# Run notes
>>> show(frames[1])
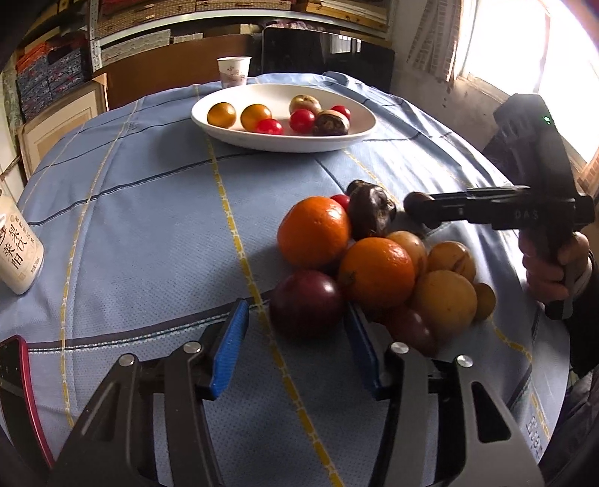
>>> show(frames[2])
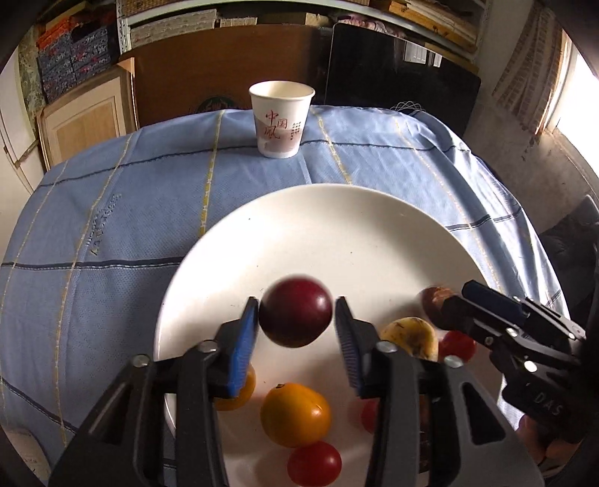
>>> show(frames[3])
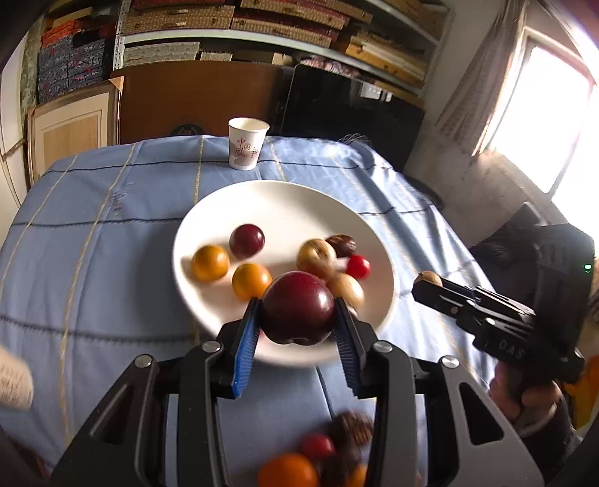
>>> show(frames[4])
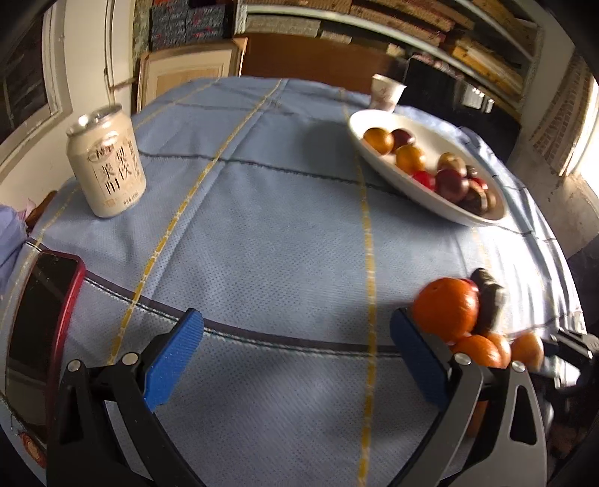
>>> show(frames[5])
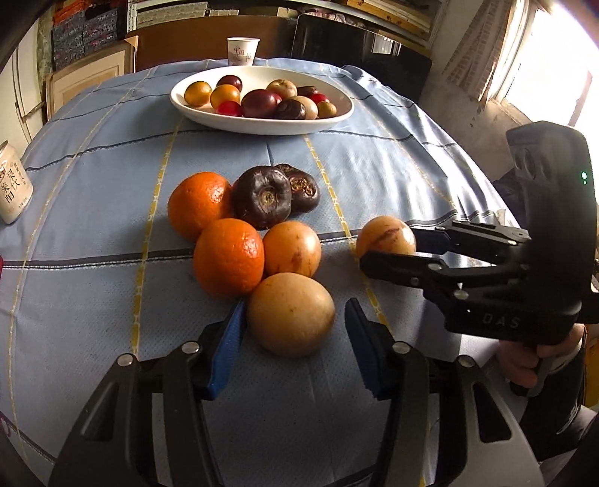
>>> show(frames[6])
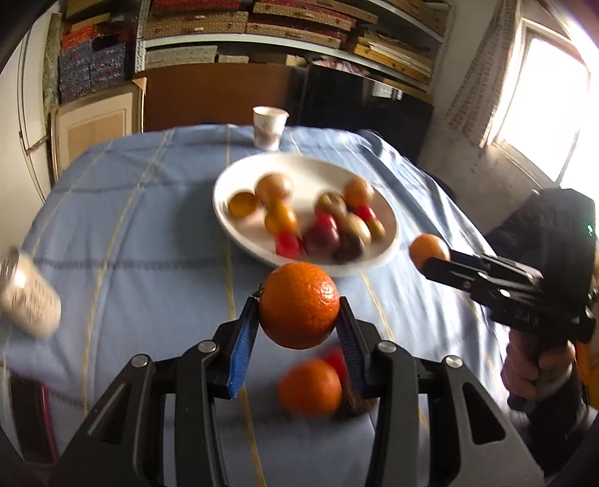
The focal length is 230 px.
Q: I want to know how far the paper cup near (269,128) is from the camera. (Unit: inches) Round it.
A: 17 inches
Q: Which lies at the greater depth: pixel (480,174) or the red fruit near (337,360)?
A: Pixel (480,174)
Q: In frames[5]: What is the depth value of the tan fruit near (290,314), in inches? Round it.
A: 4 inches
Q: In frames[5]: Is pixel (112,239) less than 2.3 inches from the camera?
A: No
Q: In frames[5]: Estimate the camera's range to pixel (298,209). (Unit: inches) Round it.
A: 7 inches
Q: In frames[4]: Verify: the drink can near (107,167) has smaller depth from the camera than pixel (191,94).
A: Yes
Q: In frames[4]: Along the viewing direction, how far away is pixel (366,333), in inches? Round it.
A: 5 inches
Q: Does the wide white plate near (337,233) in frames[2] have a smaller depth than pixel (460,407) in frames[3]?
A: No
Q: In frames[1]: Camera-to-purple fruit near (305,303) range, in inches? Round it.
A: 4 inches
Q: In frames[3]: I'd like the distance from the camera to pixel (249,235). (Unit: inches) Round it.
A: 10 inches
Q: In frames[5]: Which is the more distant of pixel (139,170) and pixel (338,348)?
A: Pixel (139,170)
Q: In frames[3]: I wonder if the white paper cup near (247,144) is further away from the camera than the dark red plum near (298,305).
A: Yes
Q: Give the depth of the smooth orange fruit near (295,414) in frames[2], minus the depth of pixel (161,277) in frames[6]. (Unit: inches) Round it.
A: -5 inches
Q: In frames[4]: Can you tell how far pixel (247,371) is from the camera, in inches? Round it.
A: 4 inches
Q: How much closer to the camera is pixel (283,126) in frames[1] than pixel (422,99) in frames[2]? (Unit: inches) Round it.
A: 24 inches
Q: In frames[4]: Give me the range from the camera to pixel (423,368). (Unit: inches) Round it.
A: 3 inches
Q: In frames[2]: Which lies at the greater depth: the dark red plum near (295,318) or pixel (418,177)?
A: Pixel (418,177)
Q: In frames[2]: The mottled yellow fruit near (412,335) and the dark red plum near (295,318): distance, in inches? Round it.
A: 3 inches
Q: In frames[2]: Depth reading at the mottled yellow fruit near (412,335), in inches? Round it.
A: 5 inches
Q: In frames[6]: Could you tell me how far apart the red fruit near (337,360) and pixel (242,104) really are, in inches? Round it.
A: 50 inches
